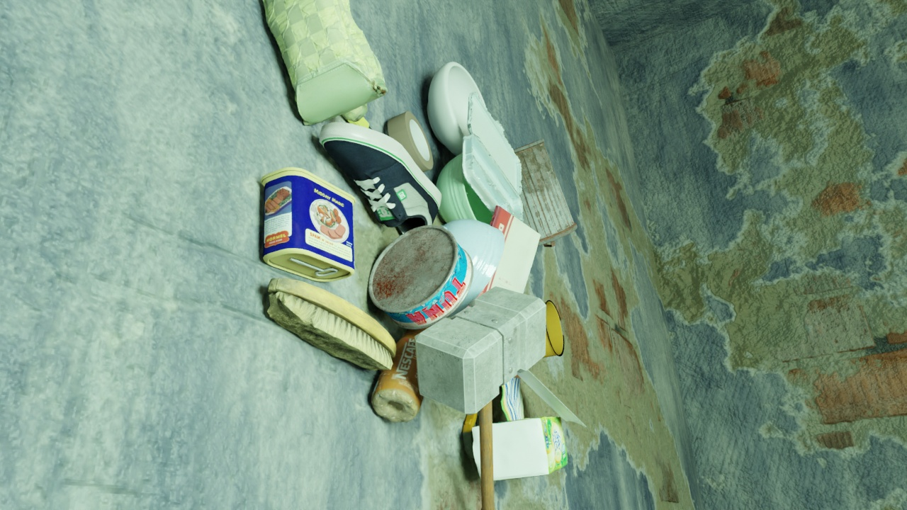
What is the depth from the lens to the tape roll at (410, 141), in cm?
98.6
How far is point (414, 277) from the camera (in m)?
0.799
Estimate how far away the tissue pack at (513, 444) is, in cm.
97.6
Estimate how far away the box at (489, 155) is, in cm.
108.9
